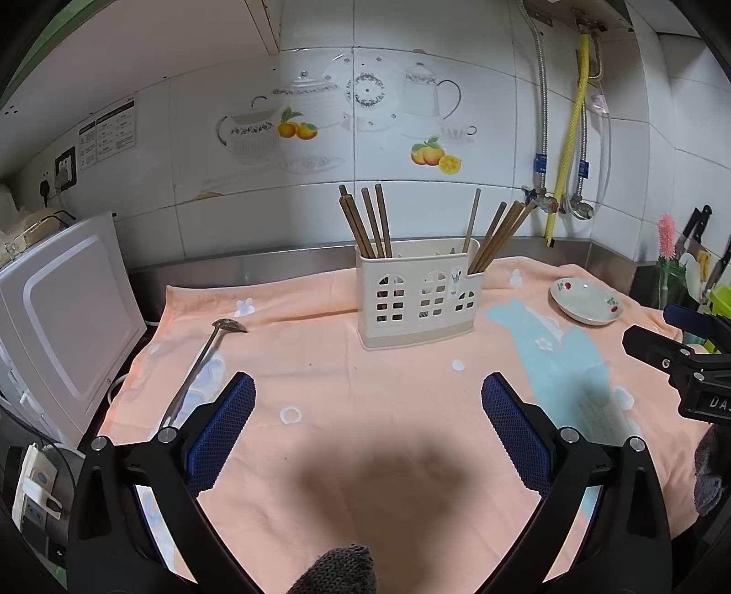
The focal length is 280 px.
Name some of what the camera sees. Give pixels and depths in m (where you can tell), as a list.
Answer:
- white appliance [60,320]
- cream utensil holder [418,299]: 0.383 m
- metal ladle [201,361]: 0.354 m
- peach towel [366,411]: 0.307 m

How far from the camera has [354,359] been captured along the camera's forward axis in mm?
390

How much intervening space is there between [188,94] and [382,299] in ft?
1.57

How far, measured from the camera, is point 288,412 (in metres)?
0.30

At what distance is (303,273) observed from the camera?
0.48m

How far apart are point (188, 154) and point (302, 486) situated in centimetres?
51.1

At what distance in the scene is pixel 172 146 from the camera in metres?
0.35

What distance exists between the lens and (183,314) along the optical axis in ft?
1.48

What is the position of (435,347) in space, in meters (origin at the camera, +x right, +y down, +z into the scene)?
(0.102, 0.079, 0.415)

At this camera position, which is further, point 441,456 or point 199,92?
point 199,92

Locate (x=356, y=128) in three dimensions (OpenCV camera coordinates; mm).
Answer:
(-20, -276, 407)

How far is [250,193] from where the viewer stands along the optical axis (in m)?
0.42

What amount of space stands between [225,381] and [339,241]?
0.30 metres

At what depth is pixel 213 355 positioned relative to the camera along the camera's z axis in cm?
37.2

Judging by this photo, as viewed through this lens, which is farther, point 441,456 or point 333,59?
point 333,59

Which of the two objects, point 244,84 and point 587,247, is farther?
point 587,247

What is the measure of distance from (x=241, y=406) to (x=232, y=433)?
0.01 meters

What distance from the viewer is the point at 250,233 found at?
0.46 meters
